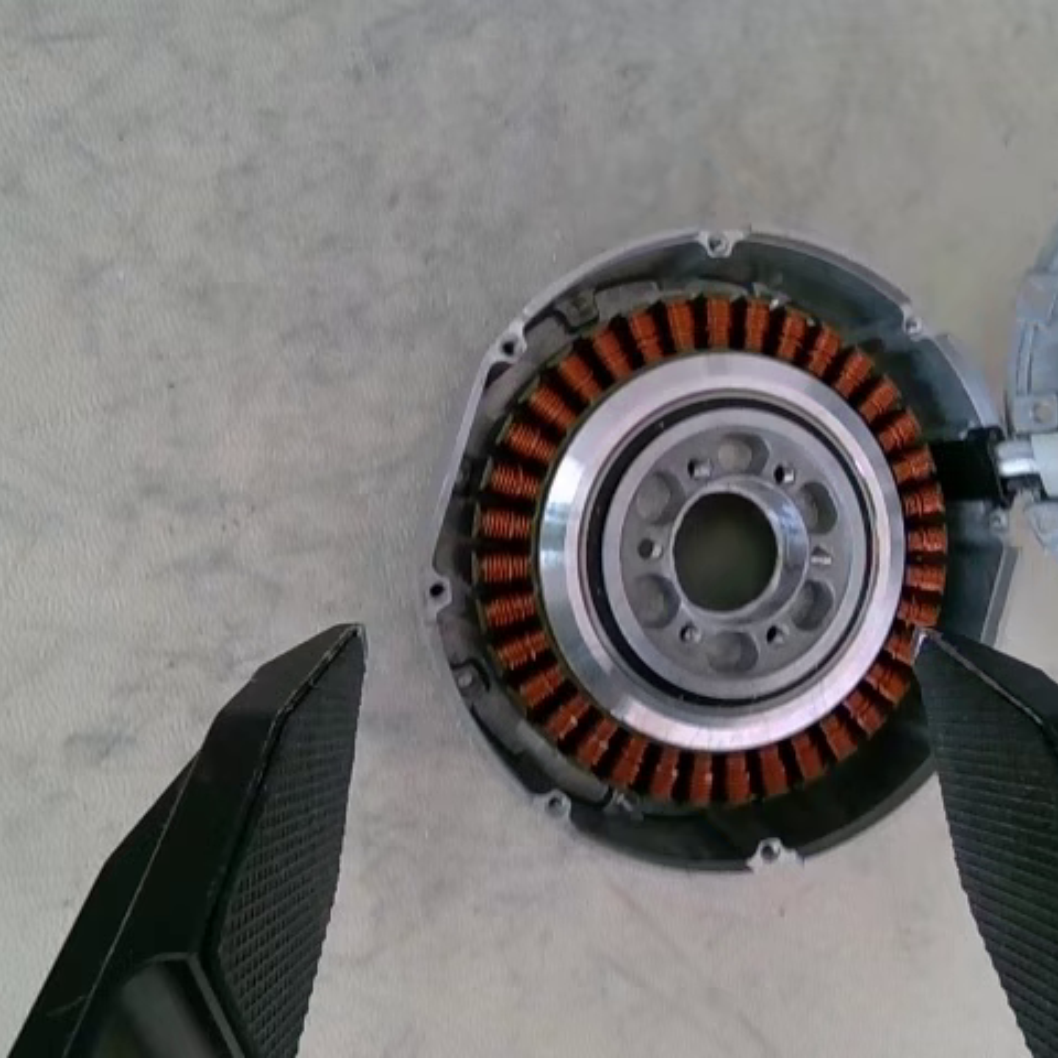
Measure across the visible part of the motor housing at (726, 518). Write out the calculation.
Real size ≈ 9.5 cm
Edge pixels: (584, 827), (846, 259)
Size in the image = √((846 - 584)² + (827 - 259)²) = 626 px
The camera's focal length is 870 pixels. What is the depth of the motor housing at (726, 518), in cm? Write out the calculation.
Depth = focal length · real size / size in the image = 870 · 9.5 / 626 = 13.2 cm
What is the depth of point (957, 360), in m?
0.13
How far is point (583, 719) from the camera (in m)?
0.13
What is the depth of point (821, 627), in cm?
13.4
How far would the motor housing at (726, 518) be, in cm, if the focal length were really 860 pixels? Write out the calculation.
Depth = focal length · real size / size in the image = 860 · 9.5 / 626 = 13.1 cm
